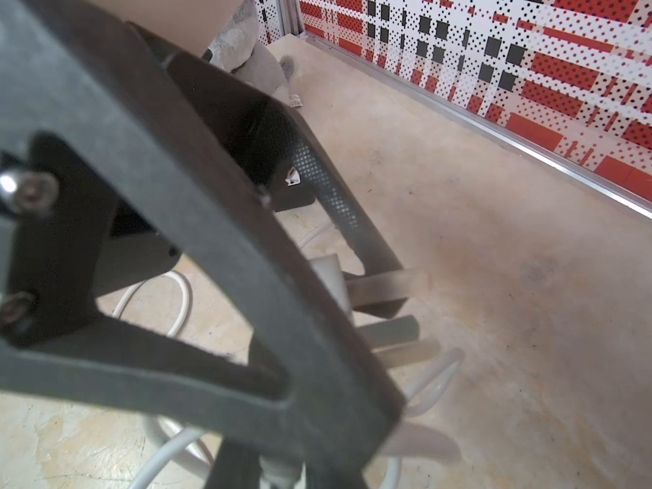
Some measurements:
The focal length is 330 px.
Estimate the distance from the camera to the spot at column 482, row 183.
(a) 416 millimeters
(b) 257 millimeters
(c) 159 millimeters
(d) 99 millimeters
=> a
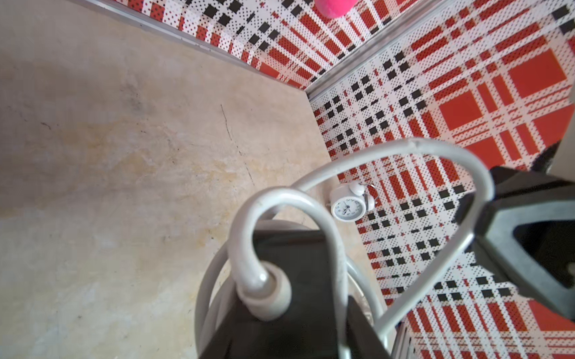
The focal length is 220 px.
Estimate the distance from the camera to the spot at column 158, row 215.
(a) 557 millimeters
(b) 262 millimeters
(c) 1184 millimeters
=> b
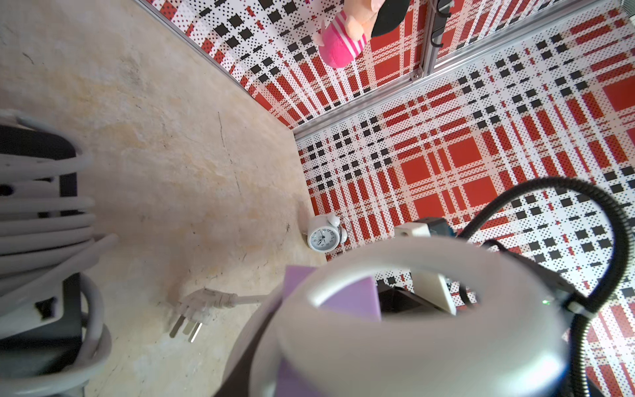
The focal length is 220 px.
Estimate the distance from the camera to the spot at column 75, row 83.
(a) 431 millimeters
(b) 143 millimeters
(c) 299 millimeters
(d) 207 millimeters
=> d
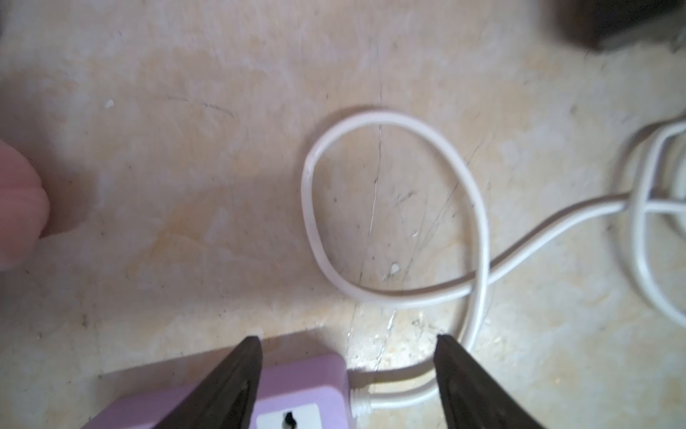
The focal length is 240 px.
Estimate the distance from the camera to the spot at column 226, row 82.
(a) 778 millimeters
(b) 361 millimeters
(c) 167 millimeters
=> c
